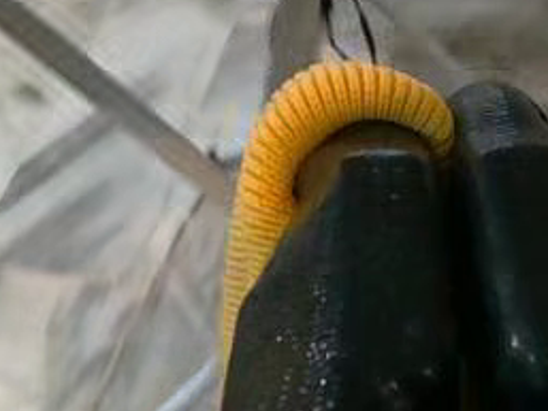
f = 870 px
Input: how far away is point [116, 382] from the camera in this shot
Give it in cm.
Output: Around 108.6 cm.
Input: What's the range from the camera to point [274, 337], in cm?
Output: Around 6.4 cm.
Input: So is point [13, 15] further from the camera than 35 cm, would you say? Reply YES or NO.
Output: YES.
